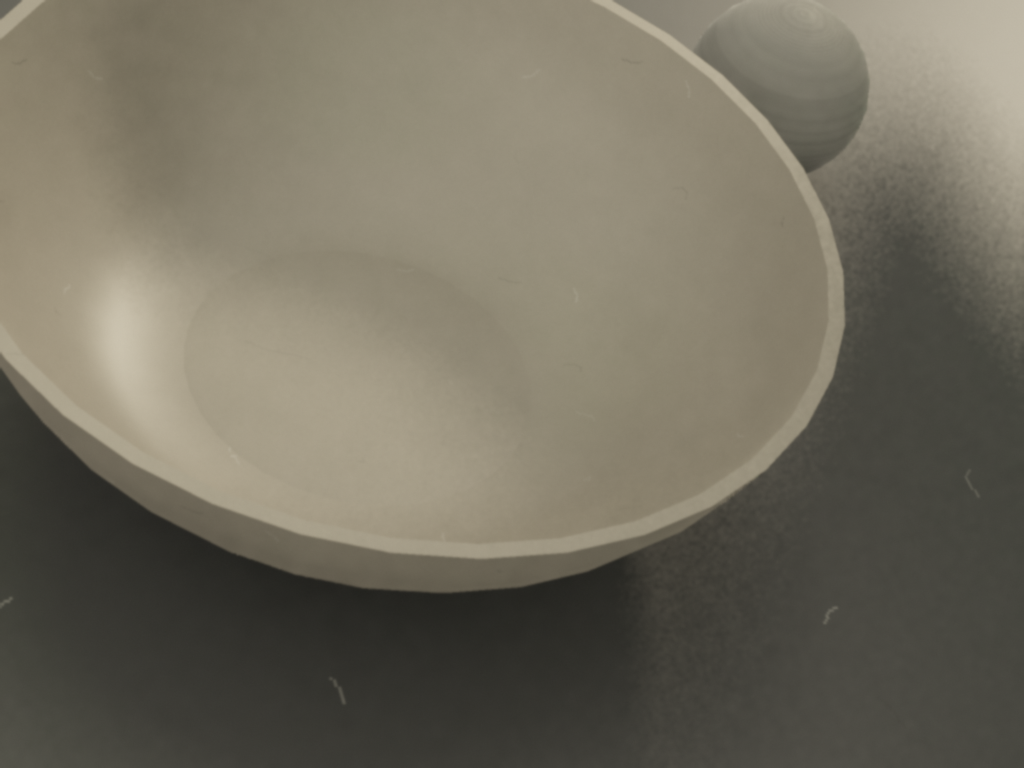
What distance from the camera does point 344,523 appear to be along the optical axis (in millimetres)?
446

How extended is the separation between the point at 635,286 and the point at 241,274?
0.08 meters

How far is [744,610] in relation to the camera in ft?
1.50

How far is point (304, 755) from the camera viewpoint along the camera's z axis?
414 mm

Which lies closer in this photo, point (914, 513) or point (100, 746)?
point (100, 746)

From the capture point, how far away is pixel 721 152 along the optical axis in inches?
19.22

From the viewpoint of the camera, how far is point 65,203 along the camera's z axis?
467 mm

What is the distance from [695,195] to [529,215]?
36 mm

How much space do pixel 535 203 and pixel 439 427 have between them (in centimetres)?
6.1

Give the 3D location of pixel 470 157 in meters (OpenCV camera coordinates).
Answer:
(-0.008, -0.046, 0.508)

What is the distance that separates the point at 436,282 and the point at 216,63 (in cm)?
6.2

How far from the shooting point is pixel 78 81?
0.47m

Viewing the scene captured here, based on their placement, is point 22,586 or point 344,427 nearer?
point 22,586

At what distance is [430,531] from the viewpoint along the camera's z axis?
1.472ft

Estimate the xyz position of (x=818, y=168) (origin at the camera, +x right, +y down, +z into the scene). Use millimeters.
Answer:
(67, -47, 540)

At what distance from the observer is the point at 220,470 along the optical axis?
448 millimetres

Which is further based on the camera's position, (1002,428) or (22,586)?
(1002,428)

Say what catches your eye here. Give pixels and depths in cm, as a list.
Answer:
- ball [793, 72]: 52.0 cm
